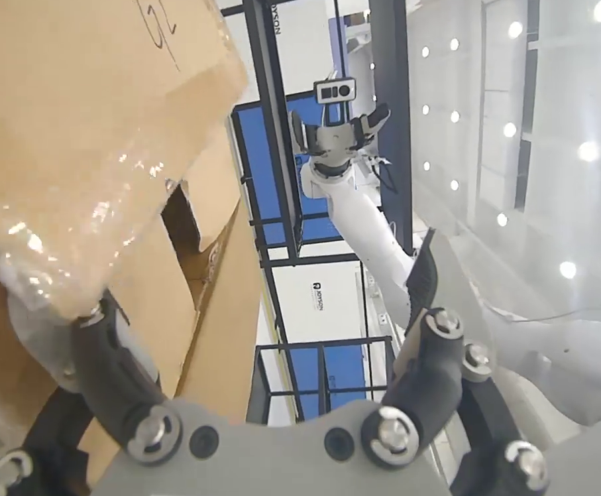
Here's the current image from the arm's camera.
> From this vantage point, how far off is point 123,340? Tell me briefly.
Approximately 0.07 meters.
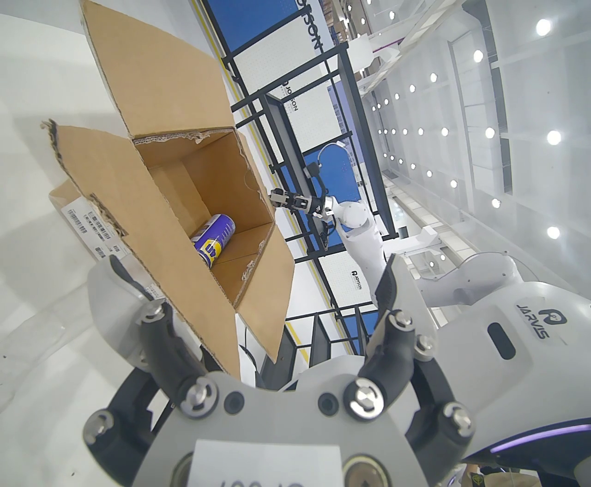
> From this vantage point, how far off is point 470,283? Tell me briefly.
Approximately 0.53 meters.
